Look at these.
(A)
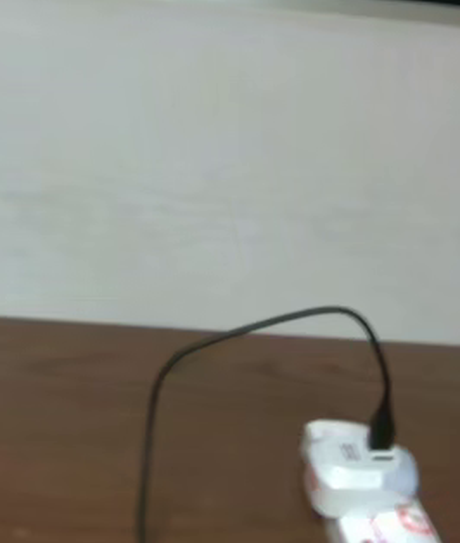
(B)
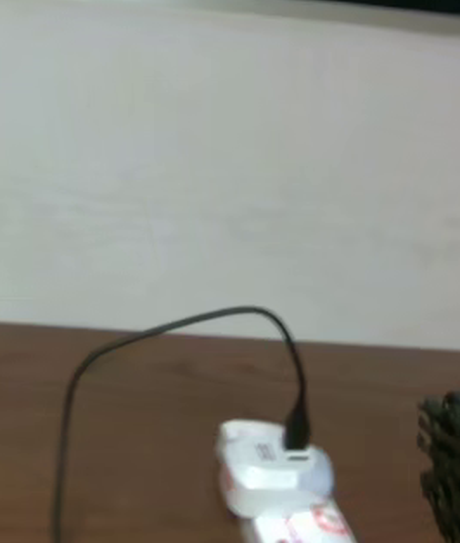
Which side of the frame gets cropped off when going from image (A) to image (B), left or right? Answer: Left.
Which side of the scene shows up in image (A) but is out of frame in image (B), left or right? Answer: Left.
